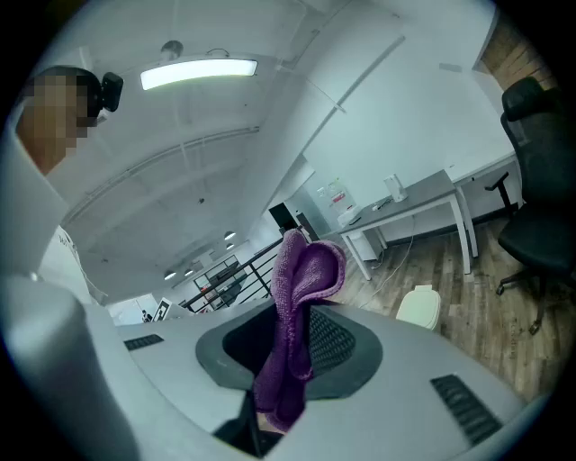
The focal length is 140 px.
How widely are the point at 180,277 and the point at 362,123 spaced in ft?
25.403

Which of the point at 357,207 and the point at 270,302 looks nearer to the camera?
the point at 270,302

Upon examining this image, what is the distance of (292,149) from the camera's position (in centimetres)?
232.2

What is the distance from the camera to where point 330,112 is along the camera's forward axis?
4.804 feet

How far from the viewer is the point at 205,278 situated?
5.237m

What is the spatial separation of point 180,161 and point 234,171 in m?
1.696

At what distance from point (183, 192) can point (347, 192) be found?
12.717 feet

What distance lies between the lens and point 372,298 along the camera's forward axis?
1.234 meters

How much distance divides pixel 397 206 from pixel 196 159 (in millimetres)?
3643

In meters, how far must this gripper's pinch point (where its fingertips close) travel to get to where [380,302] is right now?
1.493

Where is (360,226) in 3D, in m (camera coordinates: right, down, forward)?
(0.714, -0.051, 1.285)

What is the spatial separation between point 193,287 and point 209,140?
590.7 centimetres

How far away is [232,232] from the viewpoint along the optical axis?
5816 millimetres

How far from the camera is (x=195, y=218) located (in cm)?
434.7

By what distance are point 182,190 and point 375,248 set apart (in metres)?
4.425

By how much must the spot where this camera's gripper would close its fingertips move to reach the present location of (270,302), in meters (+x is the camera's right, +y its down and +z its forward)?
(-0.007, -0.003, -0.018)

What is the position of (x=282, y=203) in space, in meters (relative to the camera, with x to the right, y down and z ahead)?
(-0.334, -1.259, 5.937)

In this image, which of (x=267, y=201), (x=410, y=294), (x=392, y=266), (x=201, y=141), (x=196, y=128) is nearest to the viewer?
(x=410, y=294)

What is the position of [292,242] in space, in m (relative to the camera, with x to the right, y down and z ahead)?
(0.002, 0.009, 0.104)

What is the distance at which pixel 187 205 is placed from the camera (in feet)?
11.636

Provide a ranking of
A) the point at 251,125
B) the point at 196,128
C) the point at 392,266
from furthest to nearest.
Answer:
the point at 251,125 → the point at 196,128 → the point at 392,266

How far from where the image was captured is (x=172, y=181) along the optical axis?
2474 mm

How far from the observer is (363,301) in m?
1.291

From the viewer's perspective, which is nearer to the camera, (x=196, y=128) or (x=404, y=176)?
(x=404, y=176)

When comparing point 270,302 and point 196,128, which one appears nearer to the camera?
point 270,302

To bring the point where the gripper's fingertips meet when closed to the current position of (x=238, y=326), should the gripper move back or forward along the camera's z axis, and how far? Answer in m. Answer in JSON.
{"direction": "back", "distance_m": 0.044}

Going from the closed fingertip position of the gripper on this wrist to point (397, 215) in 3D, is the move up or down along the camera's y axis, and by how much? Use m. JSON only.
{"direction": "up", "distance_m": 0.184}
